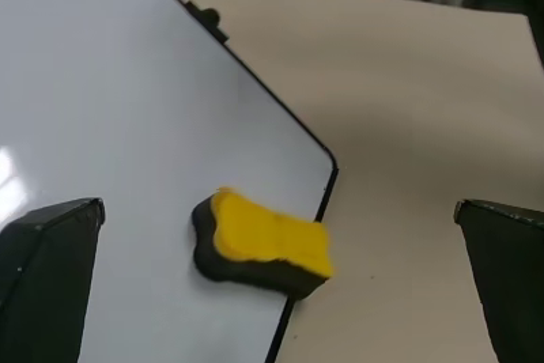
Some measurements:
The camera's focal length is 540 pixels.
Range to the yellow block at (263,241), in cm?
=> From the lens, the yellow block at (263,241) is about 23.0 centimetres away.
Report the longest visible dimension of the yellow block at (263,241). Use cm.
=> Tip to tip, the yellow block at (263,241) measures about 6.9 centimetres.
